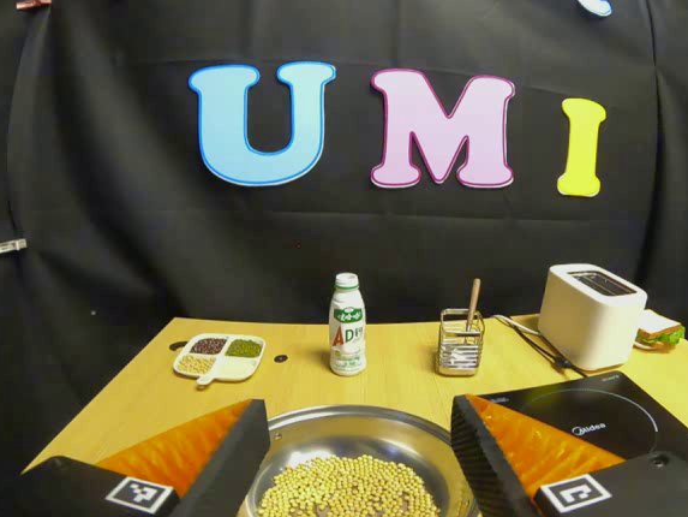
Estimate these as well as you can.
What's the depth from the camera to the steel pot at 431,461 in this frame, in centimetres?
39 centimetres.
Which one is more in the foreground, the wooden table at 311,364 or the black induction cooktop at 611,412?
The black induction cooktop is the nearer one.
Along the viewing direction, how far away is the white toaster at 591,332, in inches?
22 inches.
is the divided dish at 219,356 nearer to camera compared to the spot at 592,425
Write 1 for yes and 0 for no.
0
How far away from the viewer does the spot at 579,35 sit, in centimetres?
Roughly 75 centimetres.
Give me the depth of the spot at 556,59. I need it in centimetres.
It's about 78 centimetres away.
